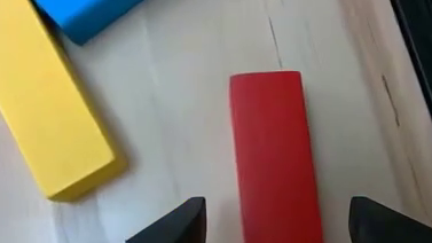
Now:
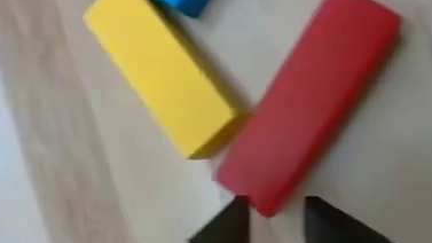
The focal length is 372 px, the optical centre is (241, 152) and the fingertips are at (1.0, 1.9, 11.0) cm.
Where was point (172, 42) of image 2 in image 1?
[57, 62]
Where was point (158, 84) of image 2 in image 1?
[25, 100]
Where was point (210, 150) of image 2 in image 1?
[74, 193]
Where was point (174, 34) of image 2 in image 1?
[59, 55]
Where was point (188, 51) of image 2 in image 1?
[72, 76]
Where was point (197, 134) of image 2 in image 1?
[66, 172]
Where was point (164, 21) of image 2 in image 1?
[50, 37]
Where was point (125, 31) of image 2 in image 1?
out of view
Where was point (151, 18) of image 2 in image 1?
[38, 30]
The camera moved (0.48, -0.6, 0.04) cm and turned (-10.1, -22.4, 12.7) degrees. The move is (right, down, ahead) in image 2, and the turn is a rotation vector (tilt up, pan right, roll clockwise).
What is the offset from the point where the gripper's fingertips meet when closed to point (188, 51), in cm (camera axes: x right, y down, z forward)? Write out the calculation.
In image 1: (72, 76)
Lens distortion: small, but the point shifts too little to triangulate reliably
Depth by eye: about 13.3 cm
Right of the camera = (x - centre x) * depth / focal length = (188 - 241) * 13.3 / 372 = -1.9 cm
Down from the camera = (y - centre y) * depth / focal length = (51 - 152) * 13.3 / 372 = -3.6 cm
Offset = (right, down, depth) - fingertips = (-1.9, -3.6, 13.3) - (1.0, 1.9, 11.0) = (-2.9, -5.5, 2.3) cm
Between the fingers? no
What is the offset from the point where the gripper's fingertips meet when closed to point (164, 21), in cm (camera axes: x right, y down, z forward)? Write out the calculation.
In image 1: (50, 37)
Lens distortion: small
Corrected for the turn = (50, 37) rotated by (10.1, 22.4, -12.7) degrees = (178, 8)
Shift in x = 178 - 164 = 14 px
Pixels from centre = 178 - 241 = -63 px
Depth = (focal length * move right - pixels from centre * move ahead) / shift = (372 * 0.48 - (-63) * 0.04) / 14 = (178.56 - (-2.52)) / 14 = 181.08 / 14 = 12.9 cm
Right of the camera = (x - centre x) * depth / focal length = (164 - 241) * 12.9 / 372 = -2.7 cm
Down from the camera = (y - centre y) * depth / focal length = (21 - 152) * 12.9 / 372 = -4.5 cm
Offset = (right, down, depth) - fingertips = (-2.7, -4.5, 12.9) - (1.0, 1.9, 11.0) = (-3.7, -6.4, 1.9) cm
Between the fingers? no
